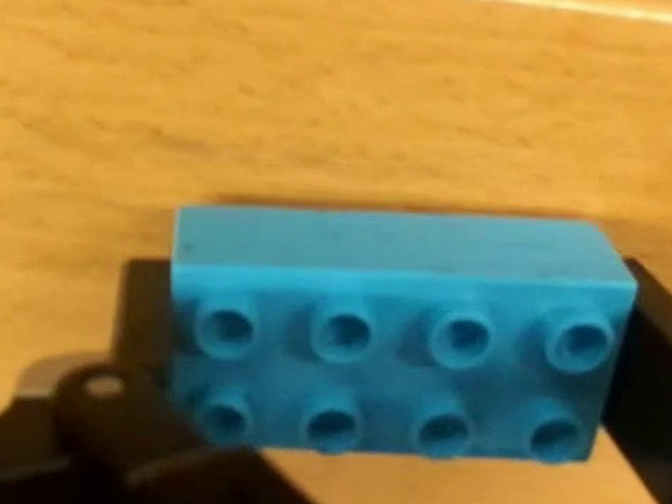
How far from the camera would you say the spot at [76, 67] is? Use cm. No need to be exact. Return JSON.
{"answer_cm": 15}
Report the depth value at the blue LEGO block at [400, 333]. Use cm. No need to be exact. Return JSON.
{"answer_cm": 15}
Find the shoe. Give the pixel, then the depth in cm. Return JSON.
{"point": null, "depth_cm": null}
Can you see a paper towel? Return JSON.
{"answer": false}
